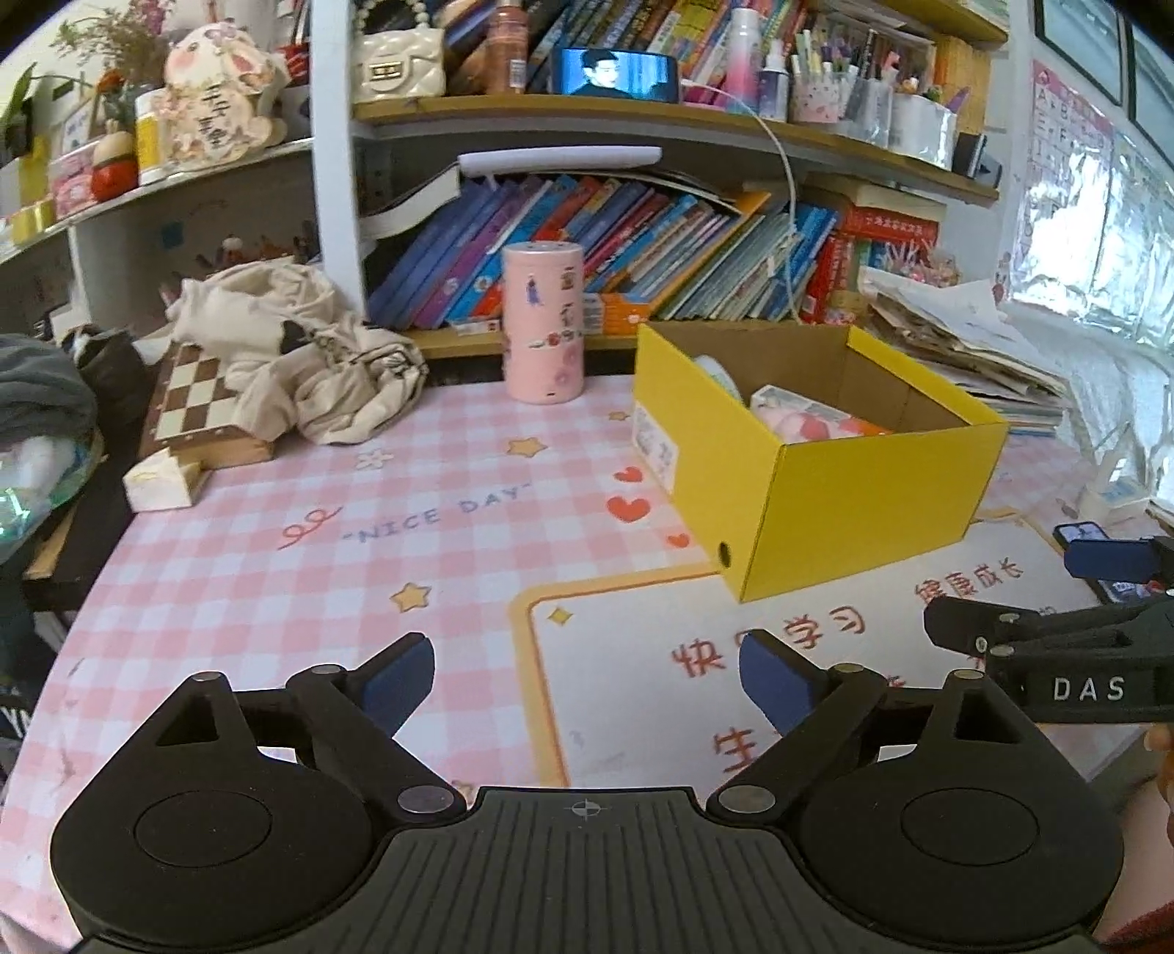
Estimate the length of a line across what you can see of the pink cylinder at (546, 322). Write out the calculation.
Actual size ≈ 8.2 cm
Edges: (502, 323), (582, 322)
Size in pixels = √((582 - 502)² + (323 - 322)²) = 80 px
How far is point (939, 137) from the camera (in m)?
0.52
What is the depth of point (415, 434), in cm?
51.9
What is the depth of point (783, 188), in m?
0.68
